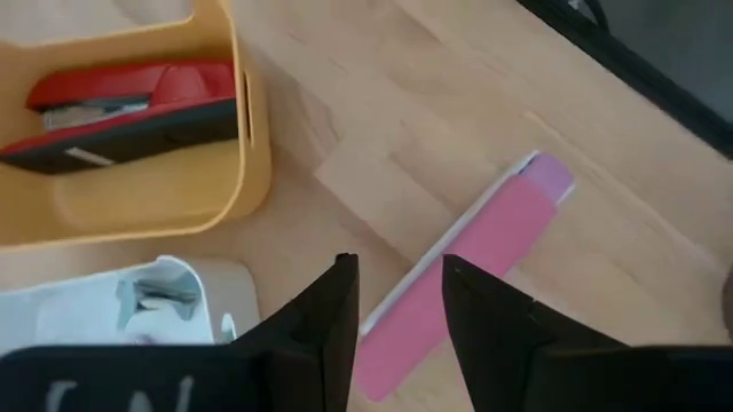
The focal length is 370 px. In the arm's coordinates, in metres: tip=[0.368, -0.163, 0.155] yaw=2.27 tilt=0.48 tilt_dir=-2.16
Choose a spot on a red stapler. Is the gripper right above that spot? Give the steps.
Red stapler: at (126, 103)
Going straight down, the gripper lands at: (417, 261)
Gap right in the picture ≈ -0.197 m
Gap up in the picture ≈ 0.109 m
Picture right, in the arm's axes = (cos(yaw), sin(yaw)) = (cos(2.27), sin(2.27)) = (-0.644, 0.765)
Picture up, in the arm's axes = (-sin(yaw), cos(yaw)) = (-0.765, -0.644)
Move = gap right * picture right + gap up * picture up = -0.197 * (-0.644, 0.765) + 0.109 * (-0.765, -0.644) = (0.043, -0.221) m
Target = tip + move = (0.368, -0.163) + (0.043, -0.221) = (0.411, -0.384) m
Length of the move = sqrt(0.043^2 + (-0.221)^2) = 0.225 m
Lined up (within 0.02 m)? 0.225 >= 0.02, so no
